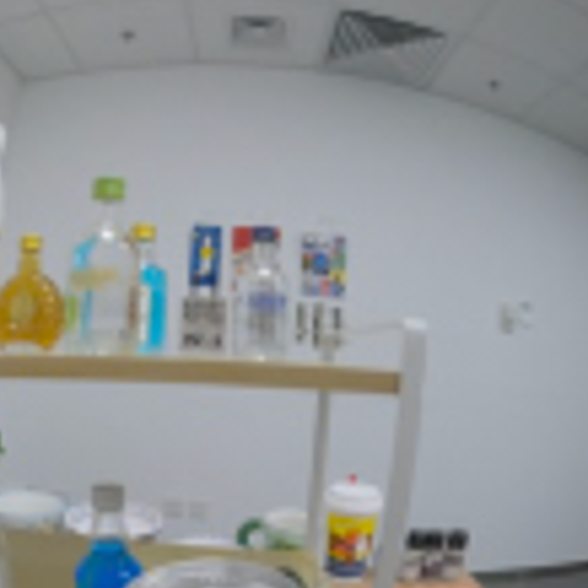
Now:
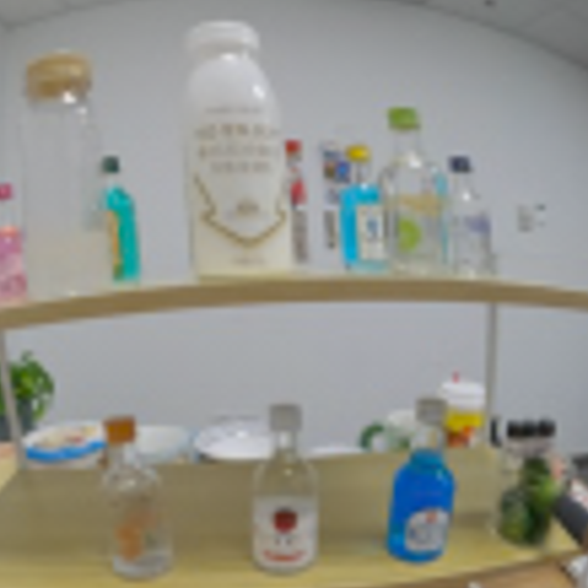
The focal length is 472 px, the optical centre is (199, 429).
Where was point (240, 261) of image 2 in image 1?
out of view
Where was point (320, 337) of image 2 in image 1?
[279, 430]
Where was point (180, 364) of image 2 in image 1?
[137, 441]
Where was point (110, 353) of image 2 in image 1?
[72, 421]
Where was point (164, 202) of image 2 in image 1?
hidden
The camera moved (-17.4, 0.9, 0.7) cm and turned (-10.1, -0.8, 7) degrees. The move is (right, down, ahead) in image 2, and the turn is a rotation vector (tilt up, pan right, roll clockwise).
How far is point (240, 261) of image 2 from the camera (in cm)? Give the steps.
Match in image 1: out of view, so can't triangulate
Depth by eye ~ 21.0 cm
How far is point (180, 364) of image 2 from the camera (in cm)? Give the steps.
Match in image 1: (137, 441)
Lens distortion: small
Without the rotation = (137, 441) rotated by (10.1, 0.8, -7) degrees = (140, 365)
Disparity in x = 140 - 180 = -40 px
Pixels from centre = 140 - 199 = -59 px
Depth = (focal length * move right - pixels from centre * move ahead) / disparity = (472 * (-17.4) - (-59) * 0.7) / (-40) = (-8212.8 - (-41.3)) / (-40) = -8171.5 / (-40) = 204.3 cm
